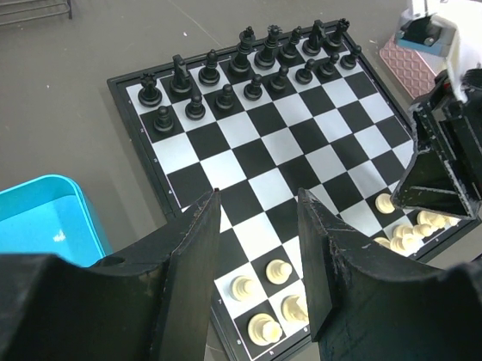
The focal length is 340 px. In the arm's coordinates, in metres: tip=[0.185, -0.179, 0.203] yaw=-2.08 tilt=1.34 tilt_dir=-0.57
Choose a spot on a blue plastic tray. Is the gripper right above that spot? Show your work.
Blue plastic tray: pixel (41, 215)
Spot straight below the gripper: (212, 264)
Offset right in the image ≈ -0.156 m
Offset up in the image ≈ 0.035 m
Image right, in the arm's axes = (cos(yaw), sin(yaw)) = (cos(-2.08), sin(-2.08)) = (-0.487, -0.873)
Image up, in the arm's axes = (-sin(yaw), cos(yaw)) = (0.873, -0.487)
Move = offset right × image right + offset up × image up = -0.156 × (-0.487, -0.873) + 0.035 × (0.873, -0.487) = (0.107, 0.119) m
New position = tip + move = (0.185, -0.179) + (0.107, 0.119) = (0.292, -0.060) m
Length of the move = √(0.107² + 0.119²) = 0.160 m
Lined up (within 0.02 m)? 0.160 ≥ 0.02, so no
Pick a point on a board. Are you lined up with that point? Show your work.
Board: pixel (330, 137)
Spot straight below the gripper: (212, 264)
Offset right in the image ≈ 0.123 m
Offset up in the image ≈ 0.140 m
Image right, in the arm's axes = (cos(yaw), sin(yaw)) = (cos(-2.08), sin(-2.08)) = (-0.487, -0.873)
Image up, in the arm's axes = (-sin(yaw), cos(yaw)) = (0.873, -0.487)
Move = offset right × image right + offset up × image up = 0.123 × (-0.487, -0.873) + 0.140 × (0.873, -0.487) = (0.062, -0.176) m
New position = tip + move = (0.185, -0.179) + (0.062, -0.176) = (0.247, -0.355) m
Length of the move = √(0.062² + (-0.176)²) = 0.187 m
Lined up (within 0.02 m)? 0.187 ≥ 0.02, so no
